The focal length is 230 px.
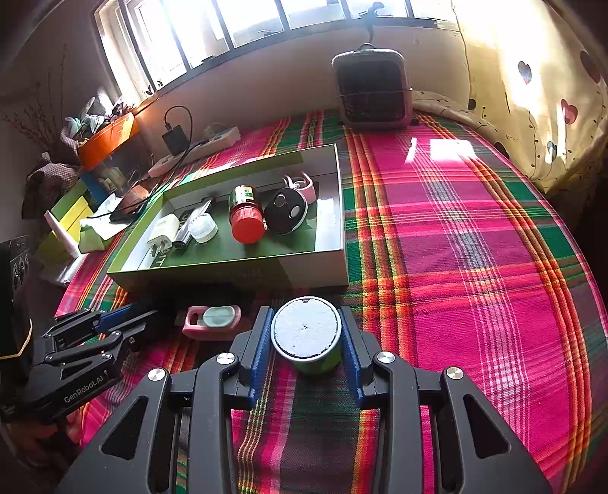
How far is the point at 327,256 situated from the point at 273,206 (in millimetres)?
87

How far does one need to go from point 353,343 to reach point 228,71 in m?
0.62

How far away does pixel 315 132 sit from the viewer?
37.0 centimetres

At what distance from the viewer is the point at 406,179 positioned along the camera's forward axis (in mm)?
215

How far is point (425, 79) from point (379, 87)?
0.24m

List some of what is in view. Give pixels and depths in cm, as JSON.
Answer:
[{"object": "small heater", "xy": [370, 86], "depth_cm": 26.5}, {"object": "white lid", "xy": [306, 332], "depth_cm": 10.5}, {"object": "plaid worktop", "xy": [475, 266], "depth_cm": 13.1}]

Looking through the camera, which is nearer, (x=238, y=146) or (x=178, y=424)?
(x=178, y=424)

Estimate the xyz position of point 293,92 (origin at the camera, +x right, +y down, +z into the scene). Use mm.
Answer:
(-21, -377, 448)

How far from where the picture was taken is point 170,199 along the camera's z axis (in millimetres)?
289

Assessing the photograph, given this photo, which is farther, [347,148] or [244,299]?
[347,148]

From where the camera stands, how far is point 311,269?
141mm

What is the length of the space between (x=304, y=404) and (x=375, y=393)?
6.1cm

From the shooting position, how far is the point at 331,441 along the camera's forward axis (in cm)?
9.0

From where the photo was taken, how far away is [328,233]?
188 mm

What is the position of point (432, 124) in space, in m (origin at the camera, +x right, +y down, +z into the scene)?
(0.219, -0.220, 0.306)

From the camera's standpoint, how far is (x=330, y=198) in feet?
0.71

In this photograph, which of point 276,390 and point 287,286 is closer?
point 276,390

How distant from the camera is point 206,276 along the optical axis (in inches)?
6.23
